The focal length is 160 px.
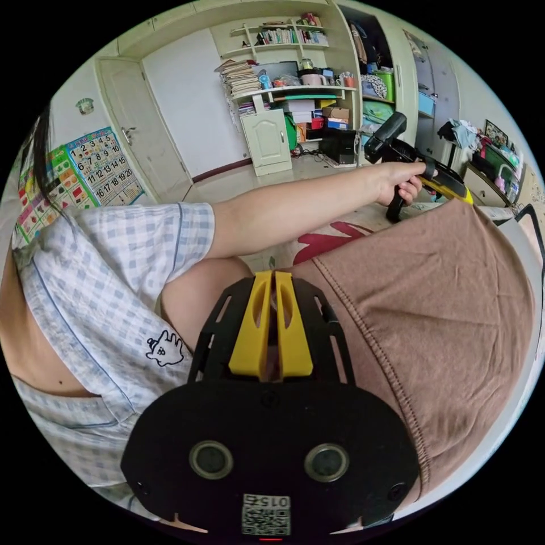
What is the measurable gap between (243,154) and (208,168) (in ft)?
1.881

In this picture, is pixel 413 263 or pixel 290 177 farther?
pixel 290 177

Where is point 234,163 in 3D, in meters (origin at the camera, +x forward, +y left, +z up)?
(2.004, 0.569, 1.661)

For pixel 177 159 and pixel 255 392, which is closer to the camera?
pixel 255 392

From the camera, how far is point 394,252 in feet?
0.576

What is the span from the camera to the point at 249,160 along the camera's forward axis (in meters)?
2.013

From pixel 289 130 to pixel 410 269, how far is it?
2.007 meters

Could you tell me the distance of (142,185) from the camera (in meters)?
1.048

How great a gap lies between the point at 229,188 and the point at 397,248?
1.873 m

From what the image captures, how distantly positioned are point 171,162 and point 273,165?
1317 mm

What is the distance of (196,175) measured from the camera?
6.670 feet

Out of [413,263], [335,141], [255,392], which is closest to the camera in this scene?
[255,392]

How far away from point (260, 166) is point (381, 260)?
1907mm

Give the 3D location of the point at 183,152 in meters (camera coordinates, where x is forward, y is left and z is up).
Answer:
(1.666, 1.267, 1.742)

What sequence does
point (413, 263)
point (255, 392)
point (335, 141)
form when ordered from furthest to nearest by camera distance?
point (335, 141), point (413, 263), point (255, 392)

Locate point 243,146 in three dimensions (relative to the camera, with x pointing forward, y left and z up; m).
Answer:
(1.806, 0.411, 1.801)

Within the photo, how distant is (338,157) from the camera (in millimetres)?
1467

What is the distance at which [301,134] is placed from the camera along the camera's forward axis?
1487 mm

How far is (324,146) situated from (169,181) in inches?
78.58

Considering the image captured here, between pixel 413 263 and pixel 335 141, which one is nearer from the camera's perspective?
pixel 413 263

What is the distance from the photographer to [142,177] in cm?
101.2

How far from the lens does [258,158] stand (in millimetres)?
1510

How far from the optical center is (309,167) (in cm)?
161.8
